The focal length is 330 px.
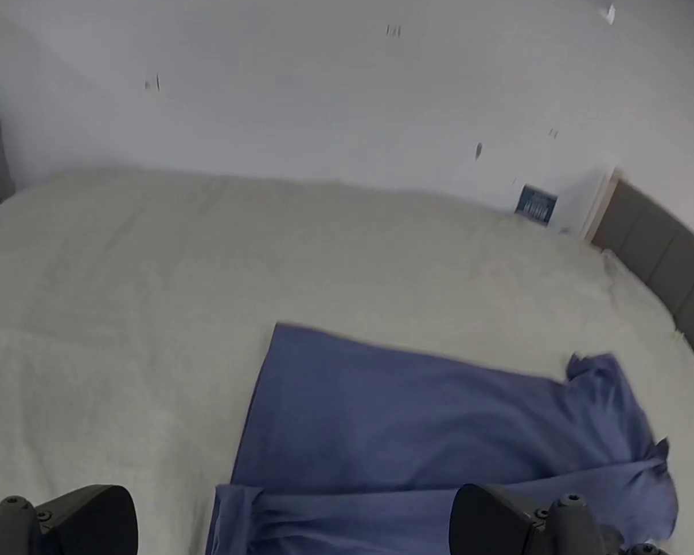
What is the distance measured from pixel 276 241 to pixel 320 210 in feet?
0.627

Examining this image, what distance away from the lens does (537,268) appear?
0.693m

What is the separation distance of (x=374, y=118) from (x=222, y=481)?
92.5cm

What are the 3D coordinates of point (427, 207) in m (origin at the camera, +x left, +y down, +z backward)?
(-0.218, -0.193, -0.866)

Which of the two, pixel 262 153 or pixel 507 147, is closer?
pixel 262 153

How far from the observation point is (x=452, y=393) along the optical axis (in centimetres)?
34.1

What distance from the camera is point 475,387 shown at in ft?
1.171

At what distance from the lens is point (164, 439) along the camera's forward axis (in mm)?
222

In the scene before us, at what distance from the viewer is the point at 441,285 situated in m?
0.527

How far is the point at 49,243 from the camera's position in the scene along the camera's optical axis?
1.358 feet

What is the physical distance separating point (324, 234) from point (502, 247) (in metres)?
0.437

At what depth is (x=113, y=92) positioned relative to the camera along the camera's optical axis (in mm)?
686

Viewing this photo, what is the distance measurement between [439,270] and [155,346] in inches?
18.12

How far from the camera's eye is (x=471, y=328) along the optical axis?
0.447m

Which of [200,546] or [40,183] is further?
[40,183]

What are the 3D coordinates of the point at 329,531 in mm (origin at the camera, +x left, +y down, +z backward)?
(6, 192, -196)

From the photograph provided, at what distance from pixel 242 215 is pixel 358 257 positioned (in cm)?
24.6

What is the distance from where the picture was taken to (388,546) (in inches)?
7.67

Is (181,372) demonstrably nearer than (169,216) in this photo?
Yes

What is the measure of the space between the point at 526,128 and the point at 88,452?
4.175 ft

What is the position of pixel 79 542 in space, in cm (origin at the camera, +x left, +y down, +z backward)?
(5.8, 5.7, -3.7)

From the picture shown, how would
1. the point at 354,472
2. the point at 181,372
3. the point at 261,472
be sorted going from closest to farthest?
the point at 261,472
the point at 354,472
the point at 181,372

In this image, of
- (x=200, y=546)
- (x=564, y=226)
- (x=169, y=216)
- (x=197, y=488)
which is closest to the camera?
(x=200, y=546)
